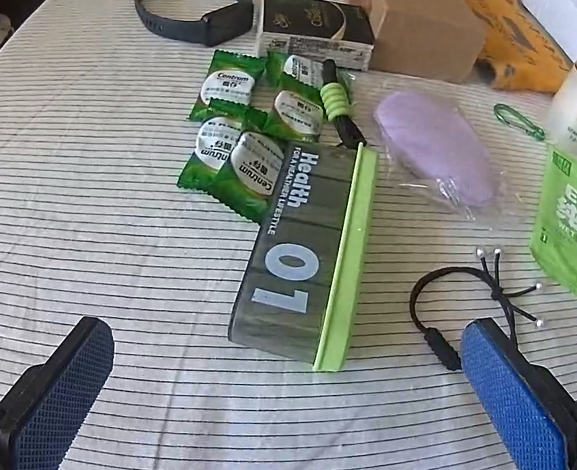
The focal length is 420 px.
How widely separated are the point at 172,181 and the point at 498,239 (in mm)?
168

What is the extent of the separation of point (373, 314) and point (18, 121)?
0.705 ft

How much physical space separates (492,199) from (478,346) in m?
0.121

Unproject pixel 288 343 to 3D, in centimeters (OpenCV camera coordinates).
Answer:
(0.0, 3.8, 14.2)

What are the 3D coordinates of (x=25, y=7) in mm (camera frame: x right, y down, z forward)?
(-797, -659, 944)

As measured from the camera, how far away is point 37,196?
0.581 ft

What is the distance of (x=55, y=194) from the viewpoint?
179 mm

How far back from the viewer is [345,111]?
221 mm

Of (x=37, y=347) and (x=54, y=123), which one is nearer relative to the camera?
(x=37, y=347)

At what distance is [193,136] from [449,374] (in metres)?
0.168

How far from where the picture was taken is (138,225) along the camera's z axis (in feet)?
0.584

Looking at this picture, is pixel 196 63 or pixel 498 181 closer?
pixel 498 181

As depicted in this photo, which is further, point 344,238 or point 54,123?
point 54,123

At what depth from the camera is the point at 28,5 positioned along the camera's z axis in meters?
0.950

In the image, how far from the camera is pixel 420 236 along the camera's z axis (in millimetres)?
197

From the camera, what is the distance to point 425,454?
0.141m

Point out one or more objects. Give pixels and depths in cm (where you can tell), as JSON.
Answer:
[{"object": "smart band", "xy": [229, 22]}, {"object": "lilac pouch", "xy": [438, 148], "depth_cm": 20.7}, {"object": "black cord bracelet", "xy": [468, 295]}]

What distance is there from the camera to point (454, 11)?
0.802 feet
